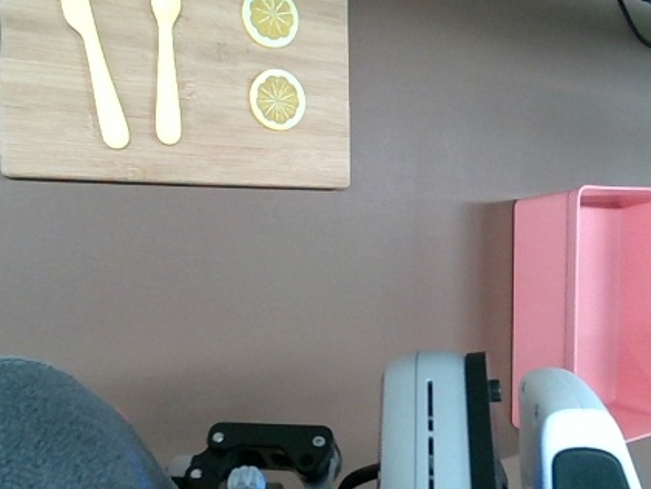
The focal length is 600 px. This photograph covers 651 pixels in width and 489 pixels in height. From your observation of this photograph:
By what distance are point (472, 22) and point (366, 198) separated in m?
0.279

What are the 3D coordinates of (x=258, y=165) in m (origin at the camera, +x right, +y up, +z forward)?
(-0.069, 0.079, 0.612)

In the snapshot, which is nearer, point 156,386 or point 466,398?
point 466,398

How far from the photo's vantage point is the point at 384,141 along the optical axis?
0.708m

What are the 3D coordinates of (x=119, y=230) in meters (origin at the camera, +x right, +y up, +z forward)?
(-0.189, 0.013, 0.538)

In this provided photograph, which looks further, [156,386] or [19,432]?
[156,386]

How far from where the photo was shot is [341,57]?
0.667 m

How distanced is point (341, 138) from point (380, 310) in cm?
20.2

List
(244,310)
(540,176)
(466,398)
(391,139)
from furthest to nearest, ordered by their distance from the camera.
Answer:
(540,176), (391,139), (244,310), (466,398)

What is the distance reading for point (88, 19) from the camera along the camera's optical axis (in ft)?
1.677

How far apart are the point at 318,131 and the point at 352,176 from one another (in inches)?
2.59

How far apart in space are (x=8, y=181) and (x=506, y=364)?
2.126 feet

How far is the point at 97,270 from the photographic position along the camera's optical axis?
527mm

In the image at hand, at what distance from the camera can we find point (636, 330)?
958 millimetres

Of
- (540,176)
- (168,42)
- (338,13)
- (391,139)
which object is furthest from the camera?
(540,176)

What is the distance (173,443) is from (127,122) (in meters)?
0.306

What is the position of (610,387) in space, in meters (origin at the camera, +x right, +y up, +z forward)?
(0.456, -0.232, 0.971)

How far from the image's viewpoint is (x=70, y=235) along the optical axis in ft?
1.687

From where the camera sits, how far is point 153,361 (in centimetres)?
55.4

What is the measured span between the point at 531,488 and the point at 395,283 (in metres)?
0.494

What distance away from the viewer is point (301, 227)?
25.44 inches

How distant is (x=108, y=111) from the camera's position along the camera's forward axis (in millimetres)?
519

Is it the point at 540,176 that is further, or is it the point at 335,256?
the point at 540,176
